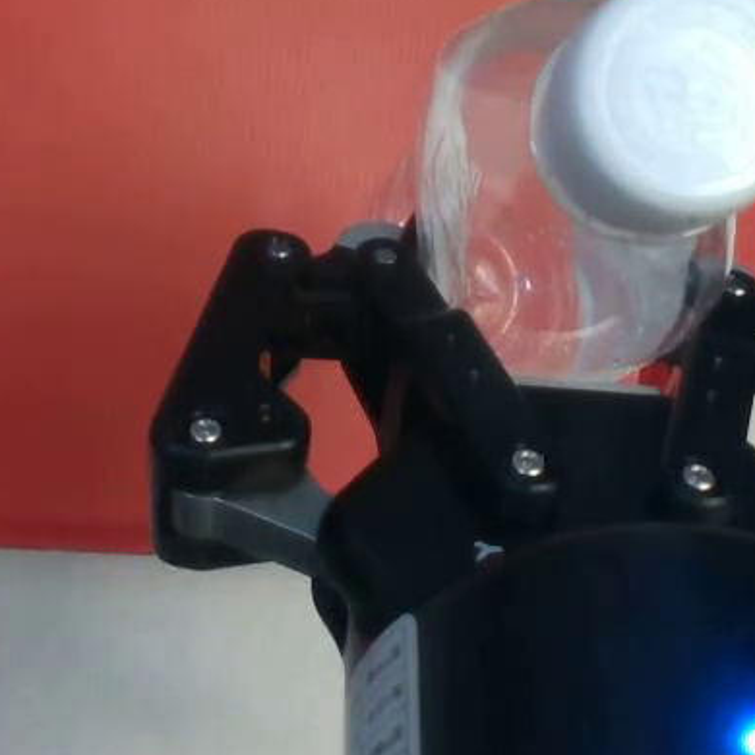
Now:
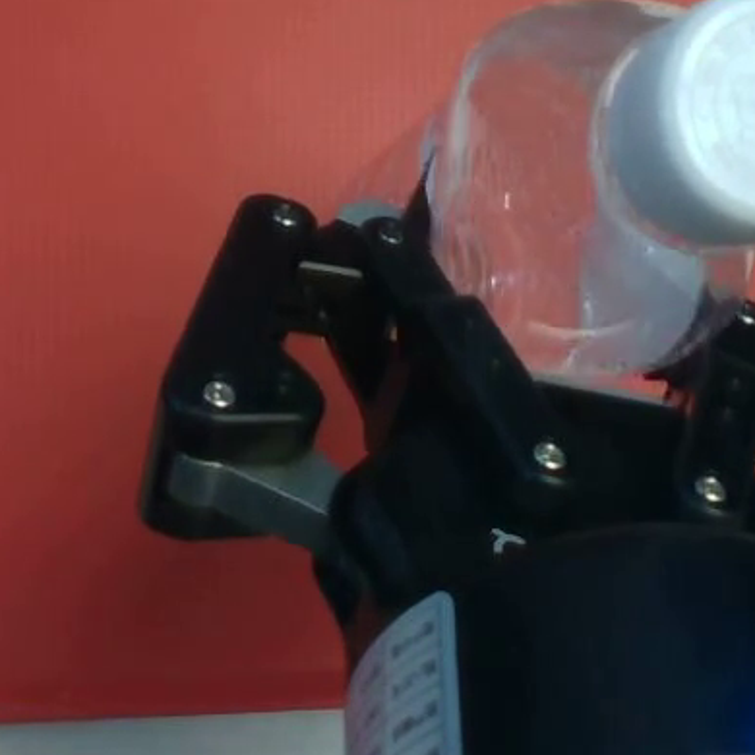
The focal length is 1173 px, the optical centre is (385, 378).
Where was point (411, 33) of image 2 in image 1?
out of view
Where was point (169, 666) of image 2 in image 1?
[92, 512]
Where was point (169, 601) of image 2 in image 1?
[97, 457]
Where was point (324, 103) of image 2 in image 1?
[275, 48]
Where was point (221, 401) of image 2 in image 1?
moved
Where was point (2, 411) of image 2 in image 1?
out of view
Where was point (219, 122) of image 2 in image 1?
[183, 52]
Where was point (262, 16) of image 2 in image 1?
out of view
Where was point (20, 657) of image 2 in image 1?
out of view
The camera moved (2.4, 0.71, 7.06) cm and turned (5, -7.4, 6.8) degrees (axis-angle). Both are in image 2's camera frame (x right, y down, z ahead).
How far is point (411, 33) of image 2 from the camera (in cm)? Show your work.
In image 1: out of view, so can't triangulate
Depth by eye ~ 38.4 cm
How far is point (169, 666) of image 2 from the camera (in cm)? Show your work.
In image 1: (92, 512)
Lens distortion: small
With the camera's turn undone = (92, 512) rotated by (-5, 7.4, -6.8) degrees = (269, 637)
Shift in x = 269 - 169 = 100 px
Pixels from centre = 269 - 385 = -116 px
Depth = (focal length * move right - pixels from centre * move ahead) / shift = (1173 * 2.4 - (-116) * 7.06) / 100 = (2815.2 - (-818.96)) / 100 = 3634.16 / 100 = 36.3 cm
